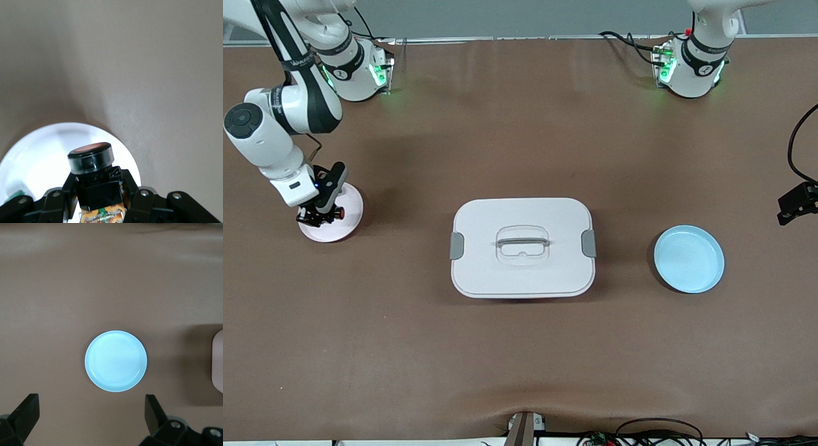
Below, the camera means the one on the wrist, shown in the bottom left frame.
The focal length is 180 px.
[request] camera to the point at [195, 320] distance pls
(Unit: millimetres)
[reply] 565 millimetres
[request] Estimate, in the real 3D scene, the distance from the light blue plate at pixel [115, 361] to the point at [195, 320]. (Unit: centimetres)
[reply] 27.6 centimetres
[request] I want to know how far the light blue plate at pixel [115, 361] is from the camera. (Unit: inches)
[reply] 21.8 inches
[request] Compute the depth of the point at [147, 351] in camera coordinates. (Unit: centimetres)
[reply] 56.2 centimetres
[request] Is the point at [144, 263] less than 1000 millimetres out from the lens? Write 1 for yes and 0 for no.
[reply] 1
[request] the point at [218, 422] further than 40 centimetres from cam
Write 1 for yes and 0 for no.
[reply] 1
